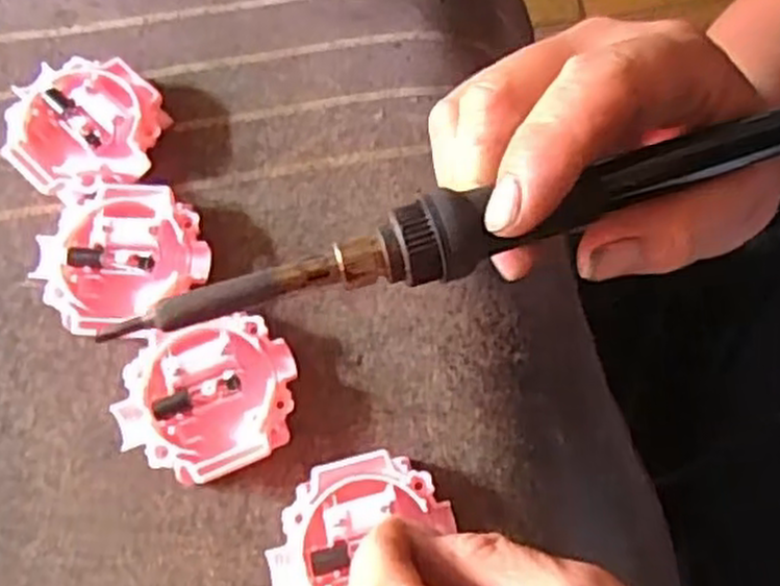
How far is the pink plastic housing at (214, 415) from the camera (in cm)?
26.1
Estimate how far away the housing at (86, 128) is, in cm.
29.3
